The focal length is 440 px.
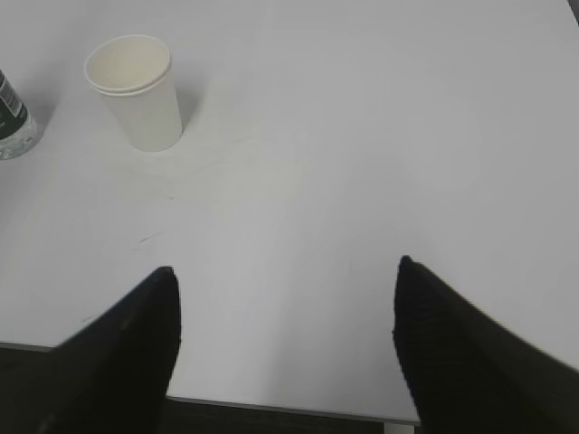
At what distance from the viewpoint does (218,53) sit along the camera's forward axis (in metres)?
0.53

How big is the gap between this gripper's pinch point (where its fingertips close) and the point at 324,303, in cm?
23.8

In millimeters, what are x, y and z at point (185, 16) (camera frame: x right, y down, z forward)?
(-136, -237, 576)

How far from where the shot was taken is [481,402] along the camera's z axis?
75 mm

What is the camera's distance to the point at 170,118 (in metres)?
0.42

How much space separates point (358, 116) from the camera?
0.47 m

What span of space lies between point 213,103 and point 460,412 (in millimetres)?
441

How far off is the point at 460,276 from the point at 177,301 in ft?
0.98

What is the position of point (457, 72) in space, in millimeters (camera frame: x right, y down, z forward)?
(187, -144, 504)

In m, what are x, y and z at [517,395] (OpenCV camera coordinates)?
(0.033, 0.028, 0.065)

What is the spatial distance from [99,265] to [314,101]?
0.884 feet

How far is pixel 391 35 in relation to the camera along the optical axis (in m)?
0.55

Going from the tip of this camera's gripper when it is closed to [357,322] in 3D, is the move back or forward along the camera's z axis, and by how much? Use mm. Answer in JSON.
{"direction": "forward", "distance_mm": 220}

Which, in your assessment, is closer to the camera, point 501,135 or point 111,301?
point 111,301

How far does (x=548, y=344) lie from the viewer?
32.9 cm

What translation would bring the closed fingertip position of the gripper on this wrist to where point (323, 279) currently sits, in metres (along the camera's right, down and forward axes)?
(0.027, 0.039, 0.241)

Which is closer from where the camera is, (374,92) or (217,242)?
(217,242)

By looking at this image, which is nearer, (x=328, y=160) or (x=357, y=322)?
(x=357, y=322)

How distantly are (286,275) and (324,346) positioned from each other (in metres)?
0.07

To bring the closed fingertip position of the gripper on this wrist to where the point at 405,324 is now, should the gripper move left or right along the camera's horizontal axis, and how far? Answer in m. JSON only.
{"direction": "right", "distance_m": 0.030}

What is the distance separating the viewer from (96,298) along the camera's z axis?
0.36 m

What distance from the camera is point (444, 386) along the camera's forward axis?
91 millimetres

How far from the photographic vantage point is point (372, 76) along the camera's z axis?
50.4cm

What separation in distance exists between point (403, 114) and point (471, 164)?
0.09m

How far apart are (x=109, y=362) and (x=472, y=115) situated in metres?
0.46
